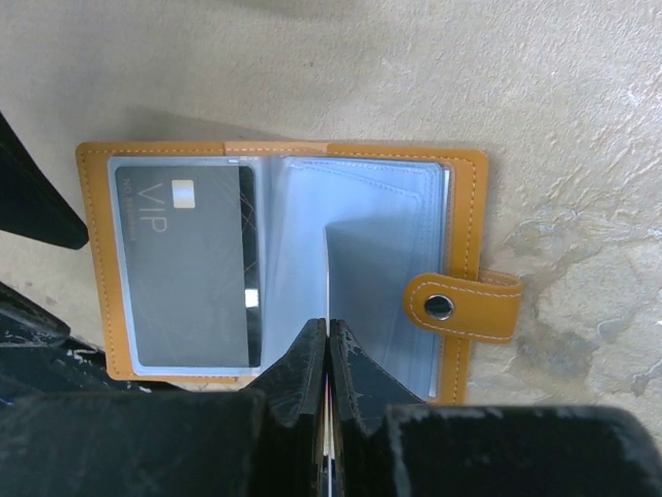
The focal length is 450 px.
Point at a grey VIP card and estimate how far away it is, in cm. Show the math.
Pixel: (188, 216)
Opposite edges: (183, 166), (193, 365)
Apparent size = √((193 - 183)² + (365 - 166)²) = 199 px
Actual size ≈ 8.4 cm
Distance from the camera = focal length × actual size / apparent size = 450 × 8.4 / 199 = 19.0 cm
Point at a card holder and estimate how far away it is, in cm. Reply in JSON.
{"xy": [480, 297], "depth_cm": 15.1}
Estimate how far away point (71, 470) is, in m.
0.030
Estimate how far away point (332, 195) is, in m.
0.168
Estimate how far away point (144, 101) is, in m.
0.202
